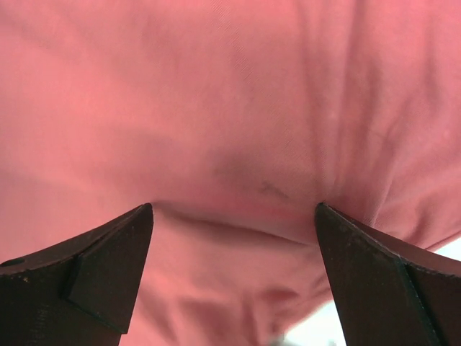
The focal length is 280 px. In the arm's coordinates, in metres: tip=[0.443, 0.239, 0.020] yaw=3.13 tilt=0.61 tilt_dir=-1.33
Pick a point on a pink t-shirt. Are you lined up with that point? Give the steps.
Pink t-shirt: at (234, 114)
Going straight down, the gripper lands at: (236, 205)
Gap right in the picture: about 0.000 m
Gap up in the picture: about 0.050 m
Picture right, in the arm's axes = (cos(yaw), sin(yaw)) = (cos(3.13), sin(3.13)) = (-1.000, 0.012)
Picture up, in the arm's axes = (-sin(yaw), cos(yaw)) = (-0.012, -1.000)
Move = gap right * picture right + gap up * picture up = 0.000 * (-1.000, 0.012) + 0.050 * (-0.012, -1.000) = (-0.001, -0.050) m
New position = tip + move = (0.443, 0.239) + (-0.001, -0.050) = (0.442, 0.189) m
Distance to move = sqrt((-0.001)^2 + (-0.050)^2) = 0.050 m
Lined up (within 0.02 m)? 0.050 >= 0.02, so no
